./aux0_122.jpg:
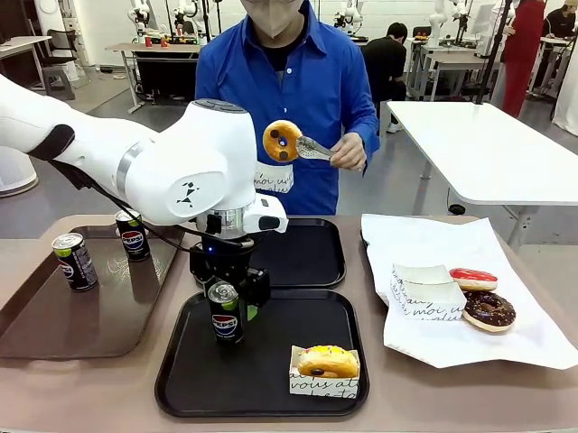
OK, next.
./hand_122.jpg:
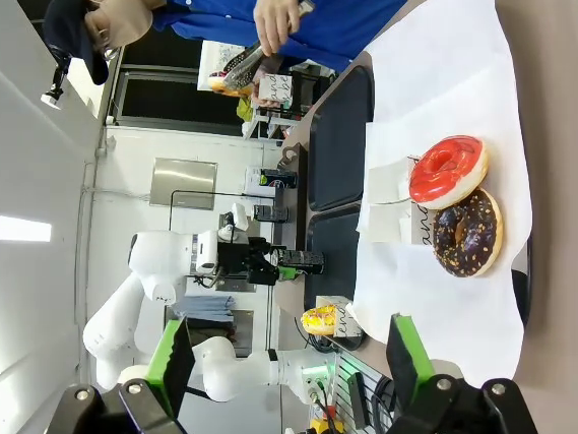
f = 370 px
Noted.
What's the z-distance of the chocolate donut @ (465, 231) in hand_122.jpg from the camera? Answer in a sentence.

The camera depth at the chocolate donut @ (465, 231) in hand_122.jpg is 333 mm.

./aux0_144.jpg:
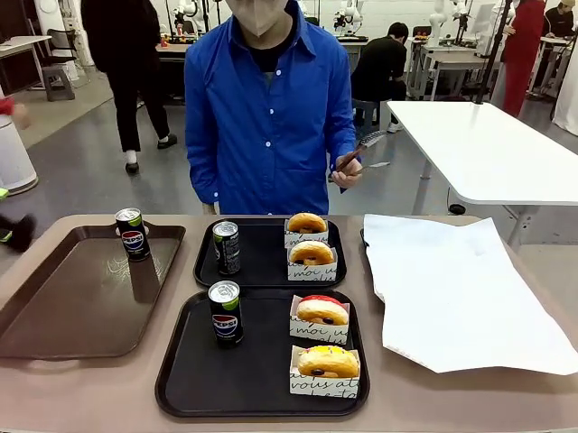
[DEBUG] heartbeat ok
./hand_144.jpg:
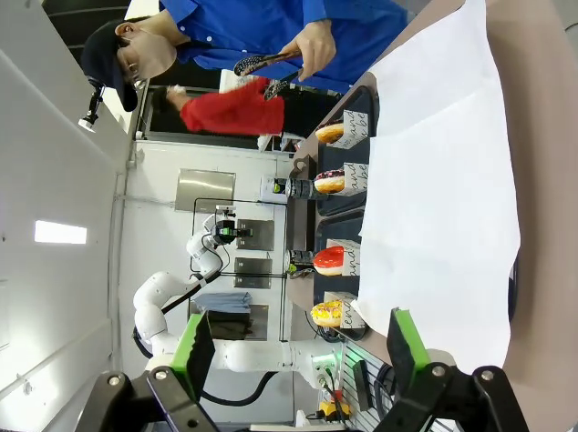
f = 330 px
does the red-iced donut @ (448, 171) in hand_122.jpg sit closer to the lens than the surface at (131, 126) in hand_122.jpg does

yes

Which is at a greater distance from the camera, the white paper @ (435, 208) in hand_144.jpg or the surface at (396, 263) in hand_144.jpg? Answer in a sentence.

Comparing the white paper @ (435, 208) in hand_144.jpg with the surface at (396, 263) in hand_144.jpg, the object at greater depth is the surface at (396, 263) in hand_144.jpg.

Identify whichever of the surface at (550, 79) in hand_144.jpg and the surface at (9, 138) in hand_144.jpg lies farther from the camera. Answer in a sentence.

When the surface at (550, 79) in hand_144.jpg and the surface at (9, 138) in hand_144.jpg are compared by camera distance, the farther is the surface at (9, 138) in hand_144.jpg.

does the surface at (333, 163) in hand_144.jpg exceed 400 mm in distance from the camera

yes

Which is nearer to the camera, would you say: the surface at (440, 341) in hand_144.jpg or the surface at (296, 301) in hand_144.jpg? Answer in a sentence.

Looking at the surface at (440, 341) in hand_144.jpg and the surface at (296, 301) in hand_144.jpg, what sits nearer the lens is the surface at (440, 341) in hand_144.jpg.

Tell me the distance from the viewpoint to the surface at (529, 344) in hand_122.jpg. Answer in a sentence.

The estimated depth of the surface at (529, 344) in hand_122.jpg from the camera is 275 mm.

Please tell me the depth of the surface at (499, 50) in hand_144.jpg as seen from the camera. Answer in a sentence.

The camera depth at the surface at (499, 50) in hand_144.jpg is 303 mm.

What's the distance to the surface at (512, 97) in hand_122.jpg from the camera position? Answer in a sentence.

The surface at (512, 97) in hand_122.jpg lies at roughly 283 mm from the camera.

